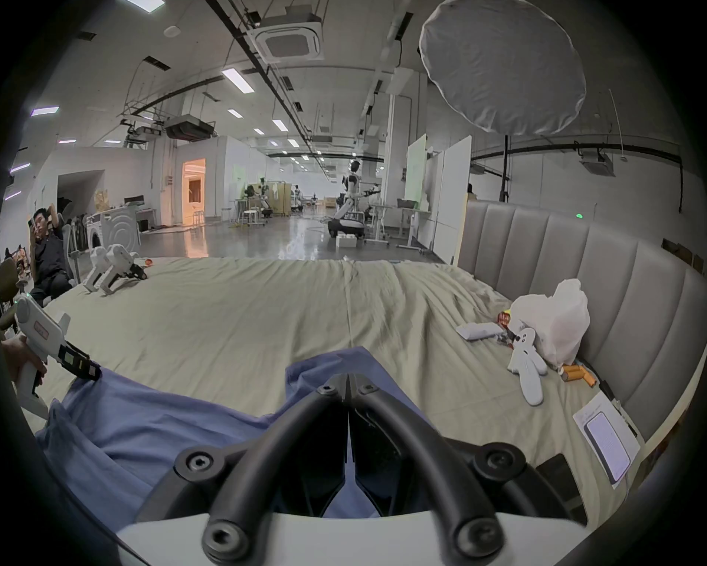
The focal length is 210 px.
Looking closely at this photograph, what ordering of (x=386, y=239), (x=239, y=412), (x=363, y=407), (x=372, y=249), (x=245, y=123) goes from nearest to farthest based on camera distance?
1. (x=363, y=407)
2. (x=239, y=412)
3. (x=372, y=249)
4. (x=386, y=239)
5. (x=245, y=123)

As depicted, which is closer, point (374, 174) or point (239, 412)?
point (239, 412)

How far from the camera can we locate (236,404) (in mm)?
242

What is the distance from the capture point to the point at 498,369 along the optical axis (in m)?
0.341

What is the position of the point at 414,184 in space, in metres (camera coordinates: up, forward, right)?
(1.842, 3.556, 1.141)

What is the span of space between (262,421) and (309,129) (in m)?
8.385

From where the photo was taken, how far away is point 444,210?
2826mm

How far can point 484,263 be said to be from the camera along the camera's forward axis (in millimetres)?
776

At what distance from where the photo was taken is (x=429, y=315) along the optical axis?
52.5 centimetres

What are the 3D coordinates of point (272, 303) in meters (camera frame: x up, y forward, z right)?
(-0.055, 0.532, -0.213)

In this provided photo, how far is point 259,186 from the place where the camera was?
5937 millimetres

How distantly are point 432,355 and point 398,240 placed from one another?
13.707 feet

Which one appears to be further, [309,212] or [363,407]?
[309,212]

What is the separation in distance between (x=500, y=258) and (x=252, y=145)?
8329 millimetres

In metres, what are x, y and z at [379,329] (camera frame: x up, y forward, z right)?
(-0.105, 0.461, 0.057)

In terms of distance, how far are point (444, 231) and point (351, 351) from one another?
2940mm

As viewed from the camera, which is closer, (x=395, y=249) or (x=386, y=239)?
(x=395, y=249)

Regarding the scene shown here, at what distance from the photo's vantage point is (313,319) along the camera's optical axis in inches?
18.85

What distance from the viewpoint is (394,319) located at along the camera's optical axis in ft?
1.660

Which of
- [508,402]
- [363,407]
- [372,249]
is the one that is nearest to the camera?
[363,407]

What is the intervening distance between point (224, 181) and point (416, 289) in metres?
7.079

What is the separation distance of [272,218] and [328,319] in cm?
651.9

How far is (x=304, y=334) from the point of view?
422mm
